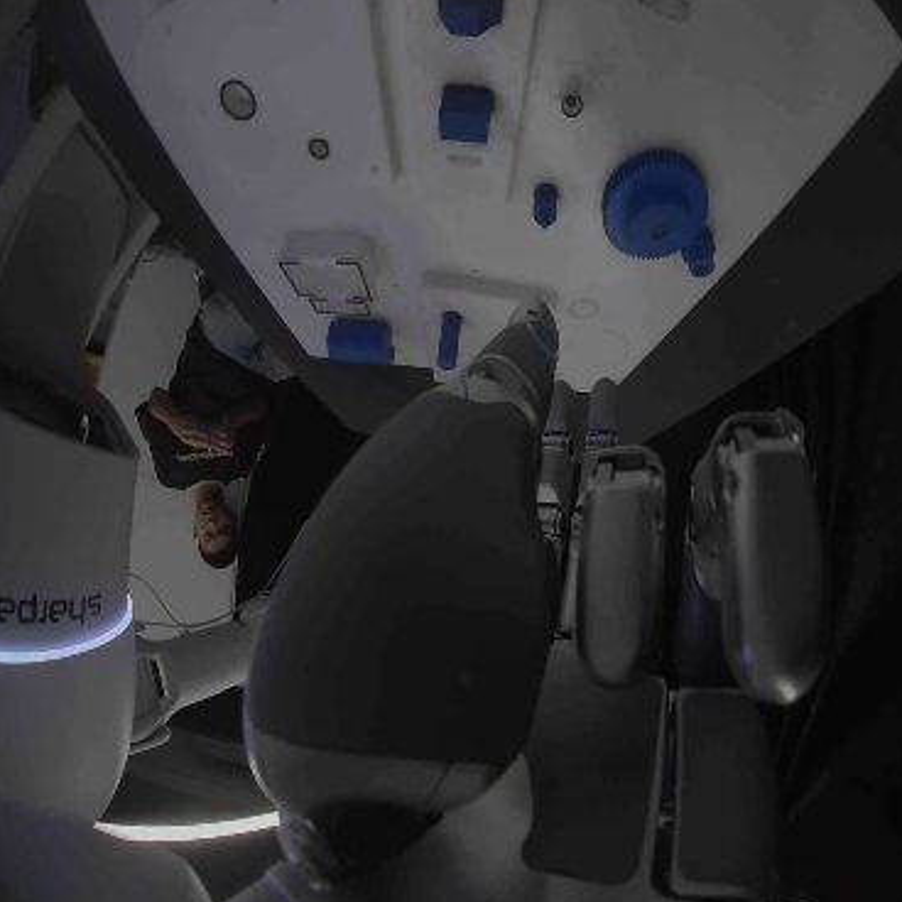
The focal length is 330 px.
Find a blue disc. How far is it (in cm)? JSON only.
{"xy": [653, 207], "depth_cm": 14.0}
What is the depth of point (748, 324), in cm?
21.9
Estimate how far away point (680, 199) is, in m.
0.14
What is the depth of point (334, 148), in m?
0.14
